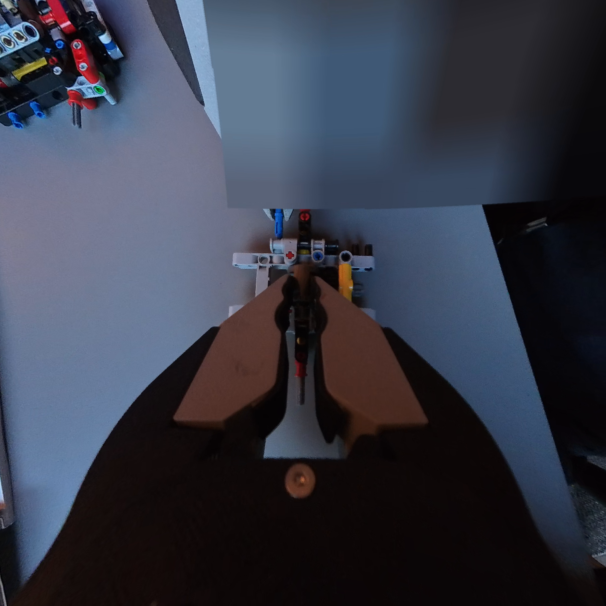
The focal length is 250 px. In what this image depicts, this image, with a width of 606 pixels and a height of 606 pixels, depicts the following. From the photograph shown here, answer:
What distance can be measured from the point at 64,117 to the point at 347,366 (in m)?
0.257

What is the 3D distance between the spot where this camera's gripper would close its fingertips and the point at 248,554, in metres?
0.125

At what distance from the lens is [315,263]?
5.90 inches

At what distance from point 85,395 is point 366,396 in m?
0.179

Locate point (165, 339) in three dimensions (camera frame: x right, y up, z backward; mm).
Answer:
(-88, -24, -163)

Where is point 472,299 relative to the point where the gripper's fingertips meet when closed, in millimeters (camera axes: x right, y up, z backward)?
(114, -13, -18)

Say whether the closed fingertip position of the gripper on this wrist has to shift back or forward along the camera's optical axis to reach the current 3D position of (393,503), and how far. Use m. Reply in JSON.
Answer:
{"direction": "back", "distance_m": 0.106}

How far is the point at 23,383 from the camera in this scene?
0.158m

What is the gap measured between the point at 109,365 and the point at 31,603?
14.6cm

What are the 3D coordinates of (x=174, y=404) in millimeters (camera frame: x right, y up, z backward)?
(-34, -27, -68)

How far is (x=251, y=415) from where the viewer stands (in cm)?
6.6

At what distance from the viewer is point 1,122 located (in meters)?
0.174

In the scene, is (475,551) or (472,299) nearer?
(475,551)

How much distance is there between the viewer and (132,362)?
161 mm

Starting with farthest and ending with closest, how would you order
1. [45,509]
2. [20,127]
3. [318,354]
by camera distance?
[20,127], [45,509], [318,354]

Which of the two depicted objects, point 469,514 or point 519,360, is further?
point 519,360

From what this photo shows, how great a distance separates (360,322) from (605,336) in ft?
0.671

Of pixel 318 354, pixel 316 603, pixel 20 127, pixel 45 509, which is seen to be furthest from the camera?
pixel 20 127

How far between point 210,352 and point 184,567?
5.3 centimetres

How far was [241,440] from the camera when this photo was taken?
0.195 feet

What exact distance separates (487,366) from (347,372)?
139mm

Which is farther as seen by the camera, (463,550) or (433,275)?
(433,275)

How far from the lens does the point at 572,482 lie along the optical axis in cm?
27.3

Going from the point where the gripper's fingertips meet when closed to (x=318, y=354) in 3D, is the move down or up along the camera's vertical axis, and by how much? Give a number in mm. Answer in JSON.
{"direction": "down", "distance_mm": 32}

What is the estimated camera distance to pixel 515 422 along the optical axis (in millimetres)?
161

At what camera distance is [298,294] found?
14.3 centimetres

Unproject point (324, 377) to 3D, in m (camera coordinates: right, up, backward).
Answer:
(0.007, -0.022, -0.076)
